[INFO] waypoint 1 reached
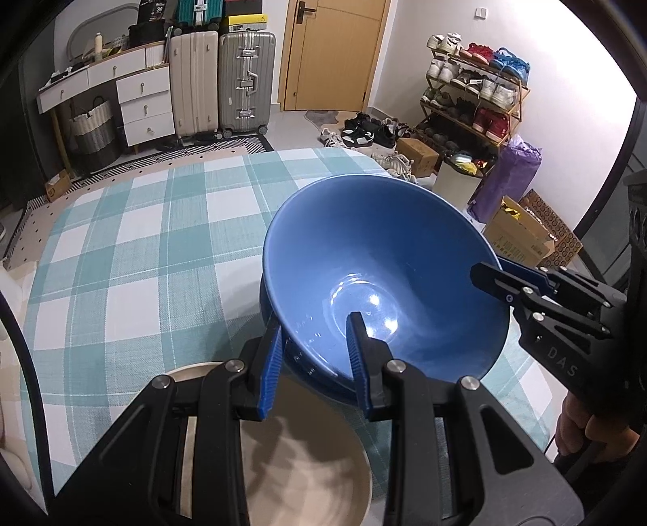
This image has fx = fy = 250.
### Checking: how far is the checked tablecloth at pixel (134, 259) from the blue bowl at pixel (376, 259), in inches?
~13.1 inches

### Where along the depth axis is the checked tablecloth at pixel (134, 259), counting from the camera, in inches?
~11.6 inches

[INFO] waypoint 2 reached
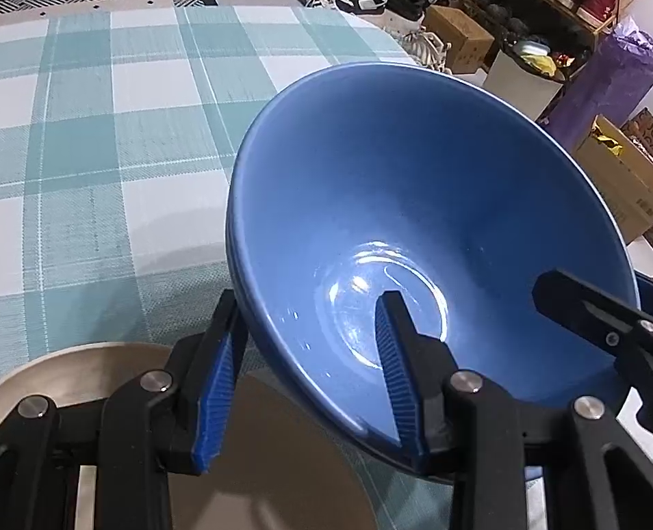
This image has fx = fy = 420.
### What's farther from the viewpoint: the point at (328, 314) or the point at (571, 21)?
the point at (571, 21)

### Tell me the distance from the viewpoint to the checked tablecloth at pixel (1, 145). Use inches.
~10.7 inches

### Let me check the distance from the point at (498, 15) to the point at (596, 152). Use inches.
~34.6 inches

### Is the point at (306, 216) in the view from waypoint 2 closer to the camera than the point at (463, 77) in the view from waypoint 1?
yes

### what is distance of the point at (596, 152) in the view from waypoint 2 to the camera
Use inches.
~41.8 inches

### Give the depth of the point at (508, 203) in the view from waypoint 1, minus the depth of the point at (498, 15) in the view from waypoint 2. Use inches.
-18.8 inches

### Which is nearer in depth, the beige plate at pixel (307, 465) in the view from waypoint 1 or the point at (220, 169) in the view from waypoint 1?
the beige plate at pixel (307, 465) in the view from waypoint 1

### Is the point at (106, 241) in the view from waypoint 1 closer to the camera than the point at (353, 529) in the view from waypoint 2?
no

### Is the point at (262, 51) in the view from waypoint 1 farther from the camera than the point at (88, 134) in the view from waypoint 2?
yes

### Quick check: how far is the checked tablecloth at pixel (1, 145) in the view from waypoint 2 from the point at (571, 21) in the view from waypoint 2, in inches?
~77.4 inches

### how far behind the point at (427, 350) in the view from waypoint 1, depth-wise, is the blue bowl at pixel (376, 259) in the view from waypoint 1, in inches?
~1.9 inches

